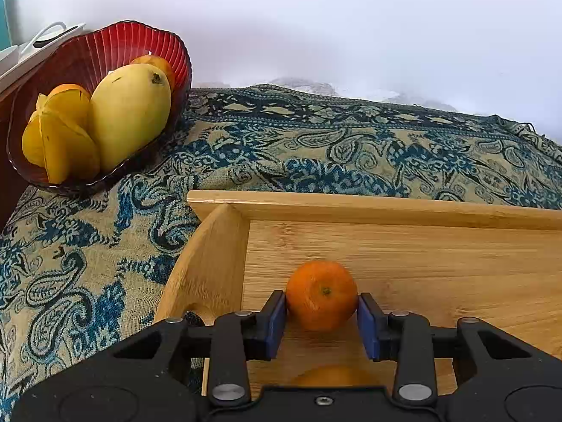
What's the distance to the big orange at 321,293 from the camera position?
About 13.9 cm.
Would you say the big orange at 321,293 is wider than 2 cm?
Yes.
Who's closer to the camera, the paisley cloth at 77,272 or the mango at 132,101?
The paisley cloth.
